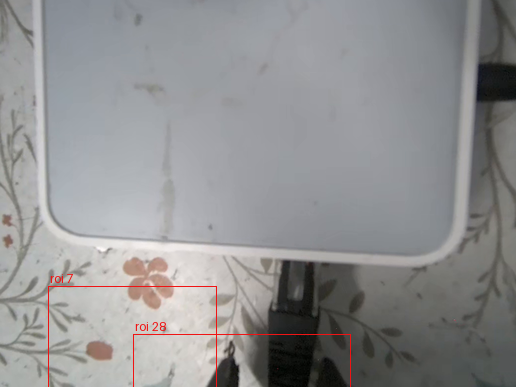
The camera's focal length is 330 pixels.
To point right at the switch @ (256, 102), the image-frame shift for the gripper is up.
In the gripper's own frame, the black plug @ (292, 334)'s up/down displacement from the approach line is 14 millimetres up.
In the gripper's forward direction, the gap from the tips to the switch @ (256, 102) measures 16 millimetres.
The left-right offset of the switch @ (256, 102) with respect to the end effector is 4 millimetres left.
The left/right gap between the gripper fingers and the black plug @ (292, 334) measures 5 millimetres right.
